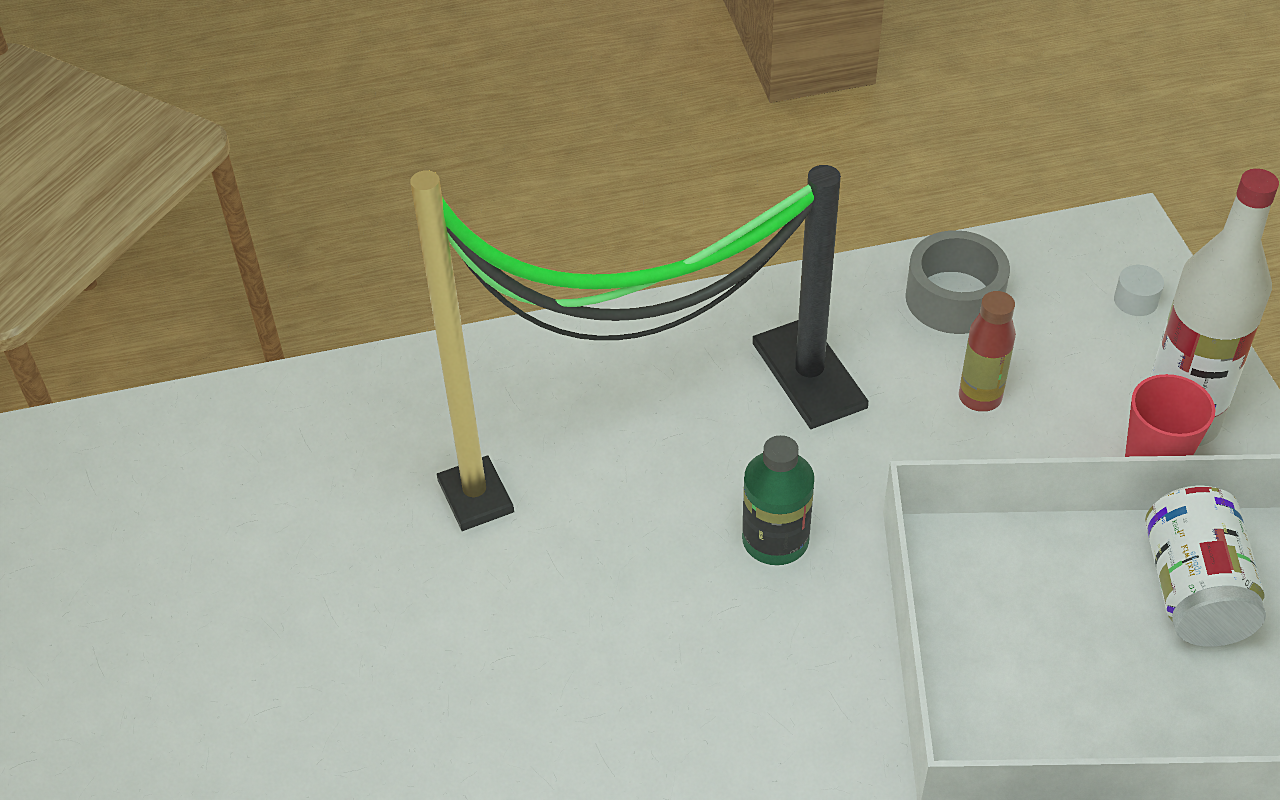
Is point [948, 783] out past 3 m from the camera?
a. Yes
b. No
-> b
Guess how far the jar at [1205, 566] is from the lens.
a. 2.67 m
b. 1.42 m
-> b
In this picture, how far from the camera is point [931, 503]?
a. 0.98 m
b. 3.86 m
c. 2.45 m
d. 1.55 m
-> d
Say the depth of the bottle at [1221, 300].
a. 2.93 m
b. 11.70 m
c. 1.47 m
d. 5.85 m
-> c
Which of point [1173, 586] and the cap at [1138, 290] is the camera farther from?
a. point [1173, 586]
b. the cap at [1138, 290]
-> b
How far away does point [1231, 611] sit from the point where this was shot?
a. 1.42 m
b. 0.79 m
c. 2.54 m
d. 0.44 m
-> a
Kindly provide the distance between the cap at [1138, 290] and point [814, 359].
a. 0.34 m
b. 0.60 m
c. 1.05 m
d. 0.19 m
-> a
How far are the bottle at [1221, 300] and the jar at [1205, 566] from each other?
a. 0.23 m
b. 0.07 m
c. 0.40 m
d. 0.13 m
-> a
